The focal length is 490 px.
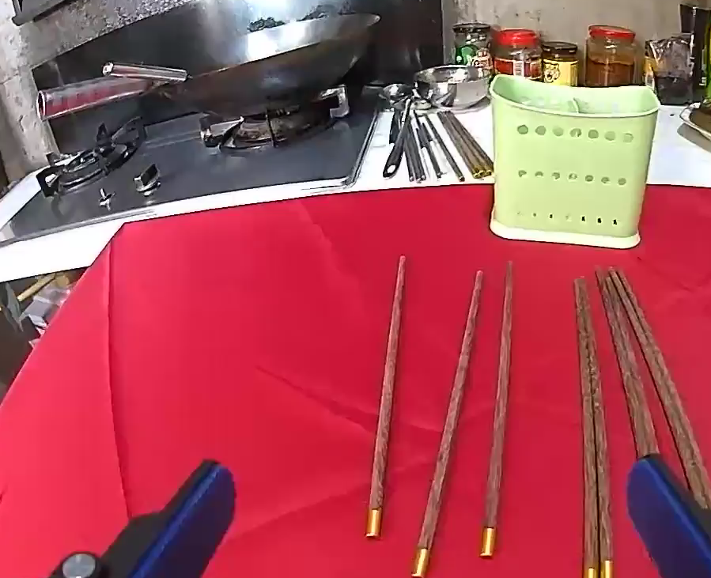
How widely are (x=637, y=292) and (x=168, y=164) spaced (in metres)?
0.691

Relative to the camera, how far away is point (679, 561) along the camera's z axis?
2.53 inches

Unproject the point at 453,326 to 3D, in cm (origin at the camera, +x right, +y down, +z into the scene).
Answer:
(7.2, 2.7, 35.4)

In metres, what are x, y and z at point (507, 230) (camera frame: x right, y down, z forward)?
(0.137, -0.055, 0.429)

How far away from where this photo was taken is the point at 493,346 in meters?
0.331

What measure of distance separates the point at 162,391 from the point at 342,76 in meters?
0.516

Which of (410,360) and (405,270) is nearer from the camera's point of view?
(410,360)

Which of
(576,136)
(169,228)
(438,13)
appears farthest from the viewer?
(438,13)

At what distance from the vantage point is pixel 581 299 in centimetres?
34.6

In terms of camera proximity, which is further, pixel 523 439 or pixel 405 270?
pixel 405 270

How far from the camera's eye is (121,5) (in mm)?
814

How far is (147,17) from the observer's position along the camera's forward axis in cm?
83.1

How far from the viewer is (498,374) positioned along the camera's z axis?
30.9 cm

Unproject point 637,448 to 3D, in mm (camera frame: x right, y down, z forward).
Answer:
(163, 93, 240)

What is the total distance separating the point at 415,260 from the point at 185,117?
0.763 meters

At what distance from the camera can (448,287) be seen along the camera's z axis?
391 millimetres

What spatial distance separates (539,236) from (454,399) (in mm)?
199

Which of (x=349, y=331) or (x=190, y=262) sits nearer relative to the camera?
(x=349, y=331)

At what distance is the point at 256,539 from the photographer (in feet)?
0.817

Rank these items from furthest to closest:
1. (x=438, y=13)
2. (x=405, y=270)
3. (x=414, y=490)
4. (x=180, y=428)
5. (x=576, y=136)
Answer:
(x=438, y=13) → (x=405, y=270) → (x=576, y=136) → (x=180, y=428) → (x=414, y=490)

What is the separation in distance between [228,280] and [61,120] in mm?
918

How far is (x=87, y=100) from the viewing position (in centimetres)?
49.3

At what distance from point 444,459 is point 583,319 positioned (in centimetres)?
15.4
